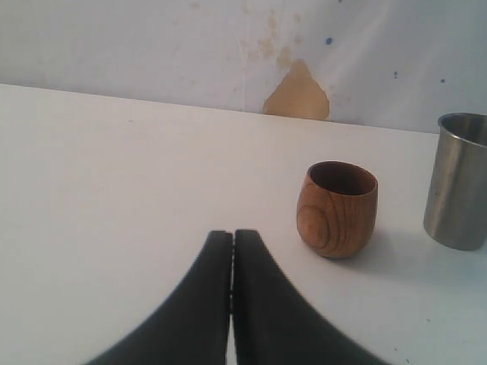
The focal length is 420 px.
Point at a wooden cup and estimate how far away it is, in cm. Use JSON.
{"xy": [339, 208], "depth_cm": 30.6}
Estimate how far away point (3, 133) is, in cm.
52.3
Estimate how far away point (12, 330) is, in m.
0.27
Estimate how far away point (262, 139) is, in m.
0.55
